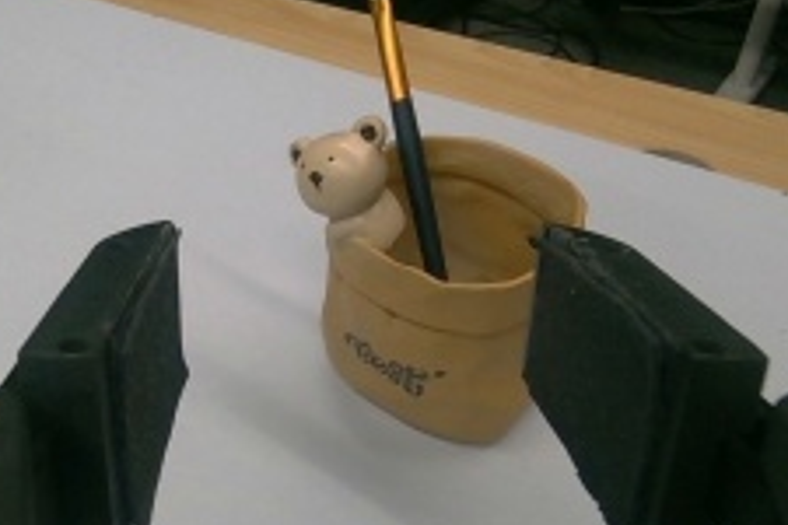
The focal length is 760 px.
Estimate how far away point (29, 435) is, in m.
0.07
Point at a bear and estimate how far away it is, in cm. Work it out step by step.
Pixel: (341, 169)
Edges: (336, 133), (358, 239)
Size in the image = sqrt((358 - 336)**2 + (239 - 133)**2) = 108 px
Real size ~ 3.2 cm
Distance = focal length * real size / size in the image = 760 * 3.2 / 108 = 22.5 cm
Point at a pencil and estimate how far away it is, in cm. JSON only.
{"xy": [404, 113], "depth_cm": 24.9}
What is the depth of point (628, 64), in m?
1.77
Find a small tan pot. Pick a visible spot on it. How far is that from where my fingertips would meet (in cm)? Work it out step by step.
Where the fingertips would meet: pixel (356, 310), depth ~ 11.2 cm
Small tan pot: pixel (425, 337), depth ~ 22.7 cm
Forward = object depth - fingertip depth = 22.7 - 11.2 = 11.5 cm
Right of the fingertips ~ 3.0 cm
Down from the fingertips ~ 1.5 cm
Total distance = sqrt(forward**2 + right**2 + down**2) = sqrt(11.5**2 + 3.0**2 + 1.5**2) = 12.0 cm
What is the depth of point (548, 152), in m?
0.38
